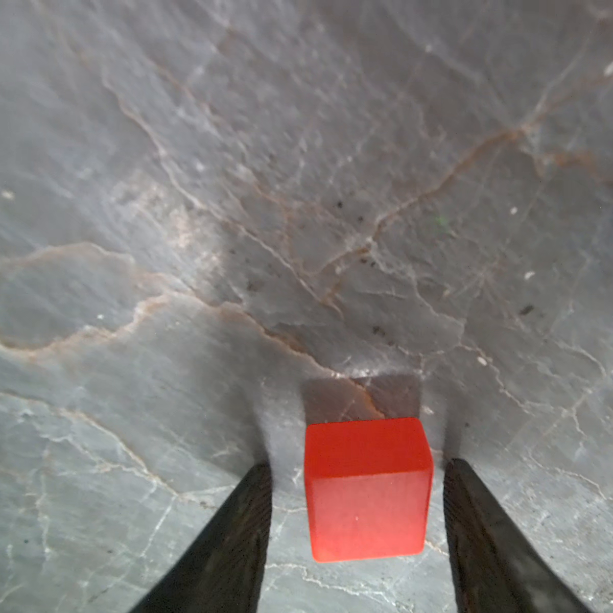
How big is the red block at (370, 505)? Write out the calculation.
True size ≈ 3.3 cm
Opposite edges: (364, 421), (375, 557)
Apparent size = sqrt((375 - 364)^2 + (557 - 421)^2) = 136 px
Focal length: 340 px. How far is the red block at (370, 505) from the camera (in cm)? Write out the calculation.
Distance from the camera = focal length * true size / apparent size = 340 * 3.3 / 136 = 8.2 cm
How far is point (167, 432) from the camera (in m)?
0.086
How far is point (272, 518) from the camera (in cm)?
10.3
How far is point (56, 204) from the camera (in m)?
0.062
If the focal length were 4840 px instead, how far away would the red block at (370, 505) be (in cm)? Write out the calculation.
Distance from the camera = focal length * true size / apparent size = 4840 * 3.3 / 136 = 117.4 cm
